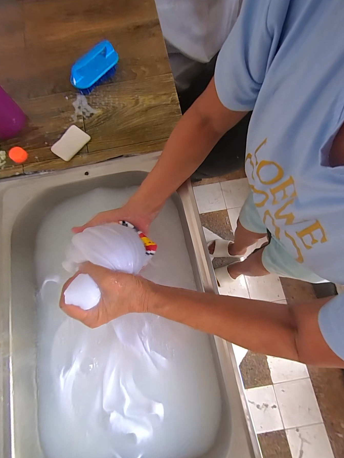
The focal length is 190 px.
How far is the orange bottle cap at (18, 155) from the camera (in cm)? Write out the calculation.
Edge pixels: (8, 155), (28, 155)
Actual span ≈ 4.3 cm
Span in pixels = 28 − 8 = 20 px
Depth = focal length × actual span ÷ span in pixels = 190 × 4.3 ÷ 20 = 40.9 cm
